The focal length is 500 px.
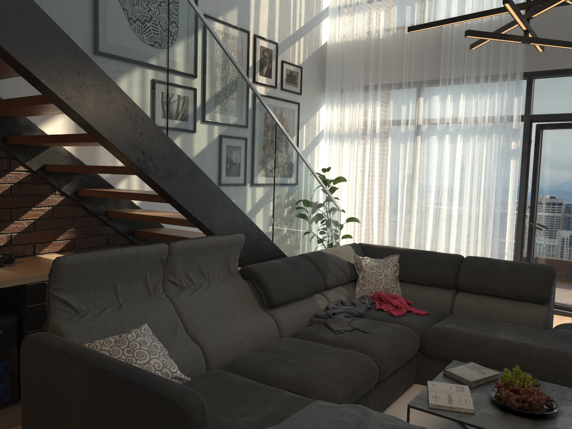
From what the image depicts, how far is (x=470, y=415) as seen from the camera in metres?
2.18

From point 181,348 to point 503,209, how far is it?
390 cm

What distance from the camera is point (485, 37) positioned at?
6.98 ft

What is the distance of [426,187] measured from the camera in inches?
224

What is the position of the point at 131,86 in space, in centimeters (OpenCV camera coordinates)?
(-82, -68, 264)

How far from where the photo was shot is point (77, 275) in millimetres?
2269

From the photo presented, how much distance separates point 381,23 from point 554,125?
2.21 m

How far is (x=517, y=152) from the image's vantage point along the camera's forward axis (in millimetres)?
5039

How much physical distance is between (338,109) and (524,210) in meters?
2.45

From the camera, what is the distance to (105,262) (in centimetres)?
236

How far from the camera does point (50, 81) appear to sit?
7.33ft

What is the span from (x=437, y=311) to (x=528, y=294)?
2.07 feet

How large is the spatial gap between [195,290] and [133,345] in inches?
28.1

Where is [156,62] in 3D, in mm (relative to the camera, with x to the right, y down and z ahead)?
(-721, -846, 2762)

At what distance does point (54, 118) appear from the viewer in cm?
350

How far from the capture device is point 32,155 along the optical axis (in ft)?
11.1

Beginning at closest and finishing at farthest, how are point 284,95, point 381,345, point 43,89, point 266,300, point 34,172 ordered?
point 43,89 < point 381,345 < point 266,300 < point 34,172 < point 284,95

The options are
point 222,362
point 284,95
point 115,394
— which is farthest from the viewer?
point 284,95

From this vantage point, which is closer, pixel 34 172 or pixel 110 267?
pixel 110 267

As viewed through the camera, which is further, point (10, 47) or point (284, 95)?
point (284, 95)

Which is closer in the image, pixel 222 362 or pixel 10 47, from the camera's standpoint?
pixel 10 47

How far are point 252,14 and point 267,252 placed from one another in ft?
9.16

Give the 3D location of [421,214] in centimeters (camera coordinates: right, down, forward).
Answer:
(154, 0, 563)
